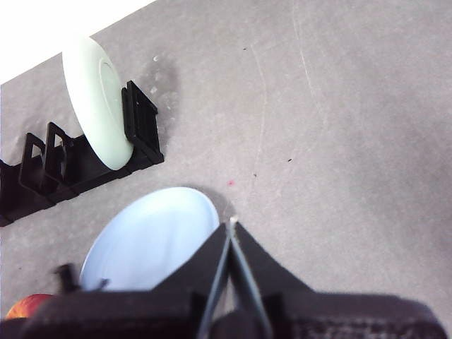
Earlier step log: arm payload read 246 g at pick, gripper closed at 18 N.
Q1. For alignment with the plate at x=148, y=244, what lateral step should the arm take? Use a full sentence.
A1. The side offset from the fingertips to the plate at x=148, y=244 works out to 11.8 cm left.

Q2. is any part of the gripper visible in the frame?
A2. yes, at the bottom edge

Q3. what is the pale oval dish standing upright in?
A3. It's standing in the black rack.

Q4. Figure out if the end effector must move up or down in its own image frame to point at the plate at x=148, y=244. Use a full sentence.
A4. For pointing at the plate at x=148, y=244, the required shift in the wrist image is down.

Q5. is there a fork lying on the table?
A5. no, no fork

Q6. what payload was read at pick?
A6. 246 g

